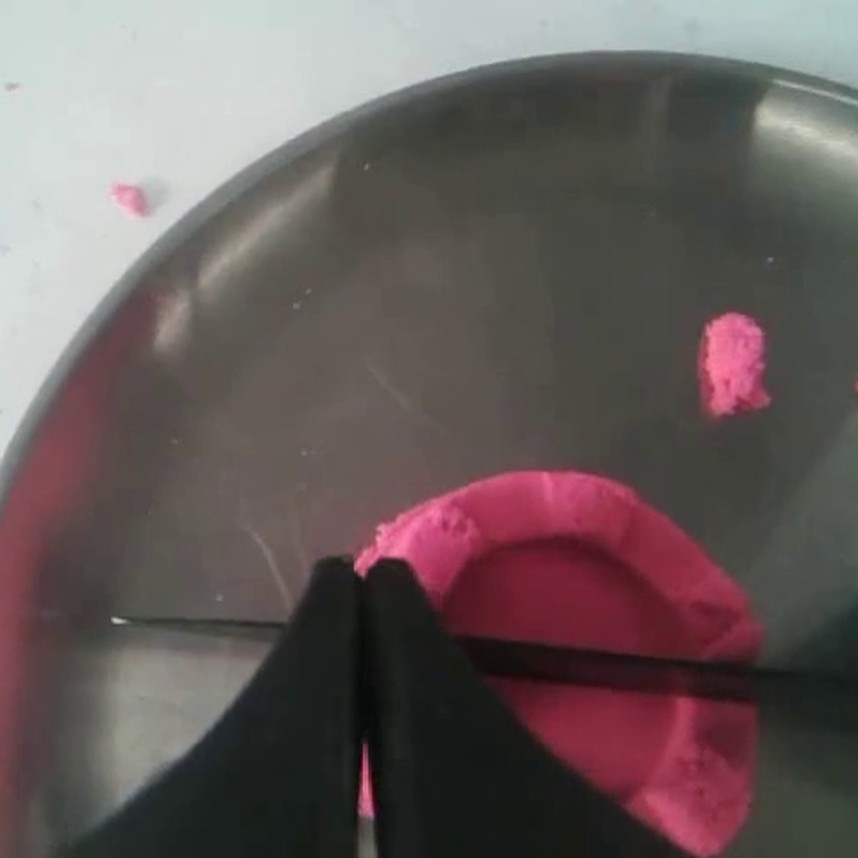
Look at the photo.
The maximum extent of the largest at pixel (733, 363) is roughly 0.022 m.
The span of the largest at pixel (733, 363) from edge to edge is 0.014 m.
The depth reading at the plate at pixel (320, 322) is 0.187 m.
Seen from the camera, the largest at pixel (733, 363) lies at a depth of 0.186 m.
